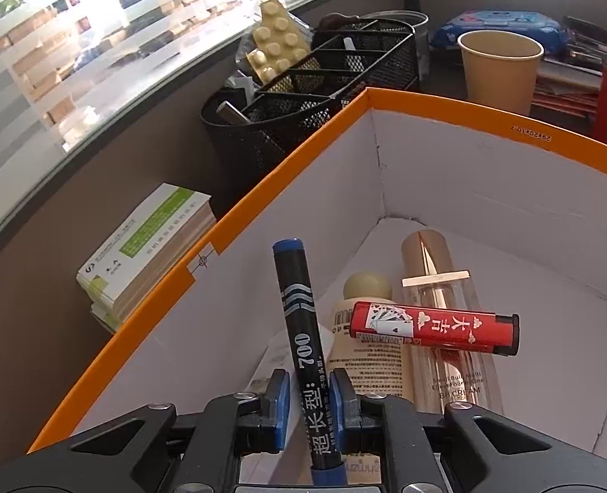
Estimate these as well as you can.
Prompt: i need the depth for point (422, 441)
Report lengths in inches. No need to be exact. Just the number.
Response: 3

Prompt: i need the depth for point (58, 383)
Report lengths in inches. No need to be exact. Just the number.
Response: 9

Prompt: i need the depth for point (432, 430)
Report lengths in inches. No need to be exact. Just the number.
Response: 3

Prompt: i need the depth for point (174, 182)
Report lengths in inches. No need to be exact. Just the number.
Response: 11

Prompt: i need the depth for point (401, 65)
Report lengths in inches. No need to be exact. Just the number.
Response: 11

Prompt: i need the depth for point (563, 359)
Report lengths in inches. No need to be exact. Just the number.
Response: 7

